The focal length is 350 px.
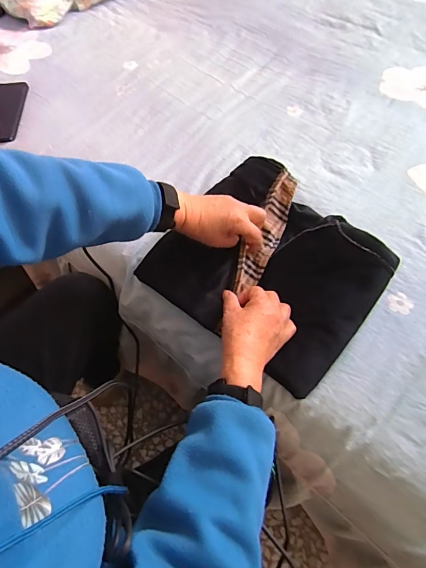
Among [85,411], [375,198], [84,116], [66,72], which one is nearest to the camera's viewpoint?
[85,411]

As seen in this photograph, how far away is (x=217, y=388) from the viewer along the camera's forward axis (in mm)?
380

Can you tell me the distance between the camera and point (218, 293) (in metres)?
0.491

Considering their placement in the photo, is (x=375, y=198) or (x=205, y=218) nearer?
(x=205, y=218)

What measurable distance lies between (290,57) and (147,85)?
0.356 m

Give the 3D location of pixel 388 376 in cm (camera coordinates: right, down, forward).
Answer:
(22.1, 11.7, 44.5)

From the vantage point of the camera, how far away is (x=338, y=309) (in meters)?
0.455

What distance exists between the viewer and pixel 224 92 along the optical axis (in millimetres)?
771

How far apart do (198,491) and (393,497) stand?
0.844 ft

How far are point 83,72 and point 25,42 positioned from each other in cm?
18.4

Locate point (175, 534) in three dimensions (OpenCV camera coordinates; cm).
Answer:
(-3.1, 20.8, 29.3)

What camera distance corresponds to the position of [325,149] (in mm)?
669

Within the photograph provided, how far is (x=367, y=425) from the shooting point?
16.93 inches

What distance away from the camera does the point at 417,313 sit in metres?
0.486

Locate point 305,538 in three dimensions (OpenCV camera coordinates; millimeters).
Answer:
(209, 575, 799)

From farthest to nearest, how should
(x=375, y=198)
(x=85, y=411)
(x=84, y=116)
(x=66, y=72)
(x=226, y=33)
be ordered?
(x=226, y=33) > (x=66, y=72) > (x=84, y=116) > (x=375, y=198) > (x=85, y=411)

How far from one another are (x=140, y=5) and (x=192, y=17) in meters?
0.156

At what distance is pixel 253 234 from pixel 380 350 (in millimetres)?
226

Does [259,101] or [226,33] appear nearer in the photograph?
[259,101]

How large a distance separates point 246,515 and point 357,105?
29.98 inches

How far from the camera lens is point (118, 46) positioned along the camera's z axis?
2.828ft

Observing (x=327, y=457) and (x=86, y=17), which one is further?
(x=86, y=17)

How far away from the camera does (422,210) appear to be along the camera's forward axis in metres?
0.581
